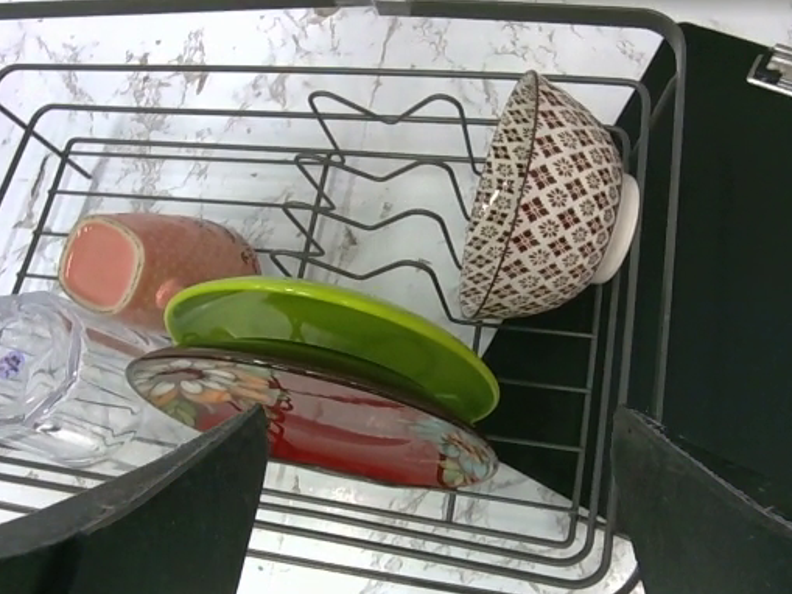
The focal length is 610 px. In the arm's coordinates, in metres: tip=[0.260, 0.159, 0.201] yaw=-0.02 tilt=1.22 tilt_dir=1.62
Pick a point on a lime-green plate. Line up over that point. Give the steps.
Lime-green plate: pixel (241, 314)
Spot straight below the gripper: (502, 497)
Gap right in the image ~ -0.082 m
Gap up in the image ~ 0.054 m
Image right, in the arm's axes = (cos(yaw), sin(yaw)) = (cos(-0.02), sin(-0.02)) = (1.000, -0.020)
Image up, in the arm's axes = (-sin(yaw), cos(yaw)) = (0.020, 1.000)
Move = gap right * image right + gap up * image up = -0.082 * (1.000, -0.020) + 0.054 * (0.020, 1.000) = (-0.081, 0.056) m
New position = tip + move = (0.260, 0.159) + (-0.081, 0.056) = (0.179, 0.215) m
Distance to move = sqrt((-0.081)**2 + 0.056**2) = 0.098 m
Lined up to begin with (within 0.02 m)? 0.098 >= 0.02, so no
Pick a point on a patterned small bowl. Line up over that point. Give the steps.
Patterned small bowl: pixel (553, 221)
Spot straight below the gripper: (502, 497)
Gap right in the image ~ 0.033 m
Gap up in the image ~ 0.093 m
Image right, in the arm's axes = (cos(yaw), sin(yaw)) = (cos(-0.02), sin(-0.02)) = (1.000, -0.020)
Image up, in the arm's axes = (-sin(yaw), cos(yaw)) = (0.020, 1.000)
Move = gap right * image right + gap up * image up = 0.033 * (1.000, -0.020) + 0.093 * (0.020, 1.000) = (0.035, 0.092) m
New position = tip + move = (0.260, 0.159) + (0.035, 0.092) = (0.295, 0.251) m
Distance to move = sqrt(0.035**2 + 0.092**2) = 0.098 m
Lined up to begin with (within 0.02 m)? 0.098 >= 0.02, so no
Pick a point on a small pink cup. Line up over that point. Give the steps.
Small pink cup: pixel (125, 262)
Spot straight below the gripper: (502, 497)
Gap right in the image ~ -0.157 m
Gap up in the image ~ 0.096 m
Image right, in the arm's axes = (cos(yaw), sin(yaw)) = (cos(-0.02), sin(-0.02)) = (1.000, -0.020)
Image up, in the arm's axes = (-sin(yaw), cos(yaw)) = (0.020, 1.000)
Move = gap right * image right + gap up * image up = -0.157 * (1.000, -0.020) + 0.096 * (0.020, 1.000) = (-0.155, 0.099) m
New position = tip + move = (0.260, 0.159) + (-0.155, 0.099) = (0.105, 0.258) m
Distance to move = sqrt((-0.155)**2 + 0.099**2) = 0.184 m
Lined up to begin with (within 0.02 m)? 0.184 >= 0.02, so no
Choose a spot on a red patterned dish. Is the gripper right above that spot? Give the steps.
Red patterned dish: pixel (332, 423)
Spot straight below the gripper: (502, 497)
Gap right in the image ~ -0.070 m
Gap up in the image ~ 0.028 m
Image right, in the arm's axes = (cos(yaw), sin(yaw)) = (cos(-0.02), sin(-0.02)) = (1.000, -0.020)
Image up, in the arm's axes = (-sin(yaw), cos(yaw)) = (0.020, 1.000)
Move = gap right * image right + gap up * image up = -0.070 * (1.000, -0.020) + 0.028 * (0.020, 1.000) = (-0.069, 0.029) m
New position = tip + move = (0.260, 0.159) + (-0.069, 0.029) = (0.191, 0.188) m
Distance to move = sqrt((-0.069)**2 + 0.029**2) = 0.075 m
Lined up (within 0.02 m)? 0.075 >= 0.02, so no
